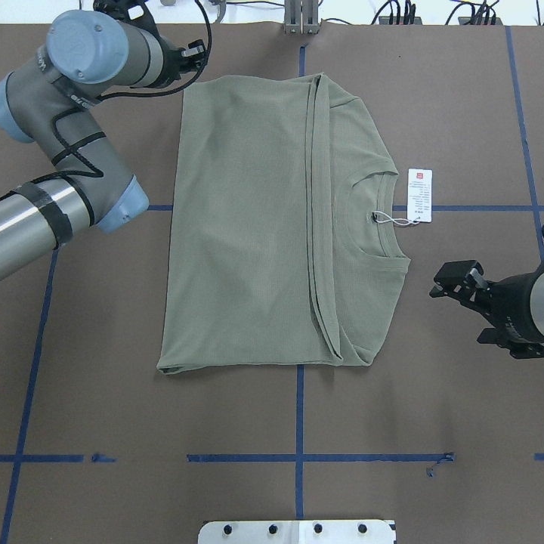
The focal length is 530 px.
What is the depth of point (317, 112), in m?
0.946
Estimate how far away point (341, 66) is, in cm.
101.1
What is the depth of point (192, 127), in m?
0.941
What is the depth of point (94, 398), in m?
0.785
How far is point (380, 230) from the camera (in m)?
0.882
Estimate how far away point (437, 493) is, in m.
0.741
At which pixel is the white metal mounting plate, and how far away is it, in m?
(341, 531), 0.708 m
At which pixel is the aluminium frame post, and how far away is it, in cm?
(301, 17), 99.1 cm
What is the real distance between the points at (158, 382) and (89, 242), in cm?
26.4
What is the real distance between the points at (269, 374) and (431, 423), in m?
0.250
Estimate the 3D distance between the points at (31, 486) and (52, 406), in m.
0.110
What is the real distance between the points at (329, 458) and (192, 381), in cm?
23.1
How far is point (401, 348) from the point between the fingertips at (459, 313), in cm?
14.9
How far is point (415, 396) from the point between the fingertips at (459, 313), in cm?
16.6
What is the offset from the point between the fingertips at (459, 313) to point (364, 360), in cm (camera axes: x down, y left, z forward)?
8.0, 11.5, 10.1
